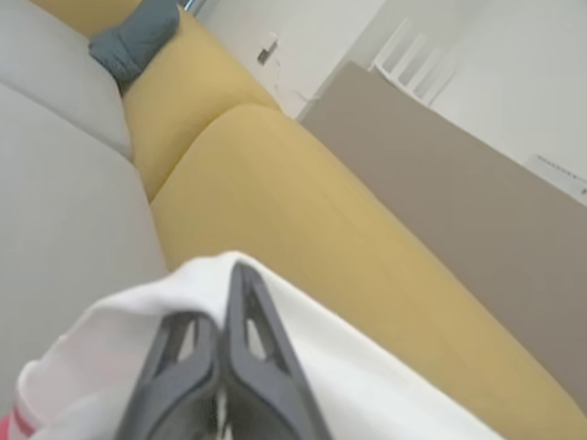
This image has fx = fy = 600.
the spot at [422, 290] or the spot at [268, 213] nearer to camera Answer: The spot at [422, 290].
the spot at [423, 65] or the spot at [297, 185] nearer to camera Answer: The spot at [297, 185].
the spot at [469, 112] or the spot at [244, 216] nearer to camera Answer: The spot at [244, 216].
